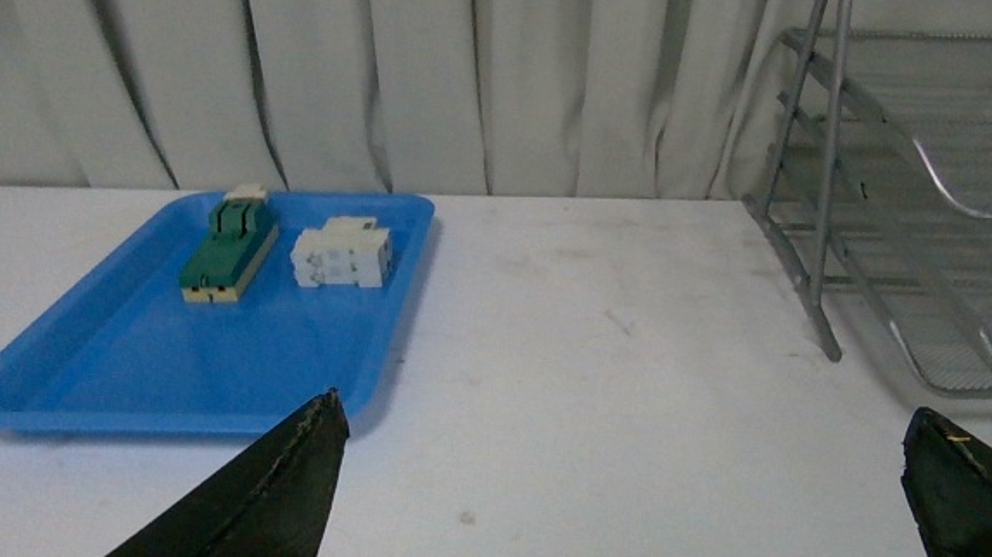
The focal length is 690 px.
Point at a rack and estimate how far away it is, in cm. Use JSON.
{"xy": [968, 213], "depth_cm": 39.8}
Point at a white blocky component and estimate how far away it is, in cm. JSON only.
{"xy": [341, 255], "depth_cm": 58.0}
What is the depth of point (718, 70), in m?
0.657
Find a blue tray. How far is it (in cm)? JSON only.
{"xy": [104, 369], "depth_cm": 50.2}
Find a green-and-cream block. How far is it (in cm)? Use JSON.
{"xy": [230, 248], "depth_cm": 58.8}
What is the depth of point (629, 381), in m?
0.501
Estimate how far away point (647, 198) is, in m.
0.751
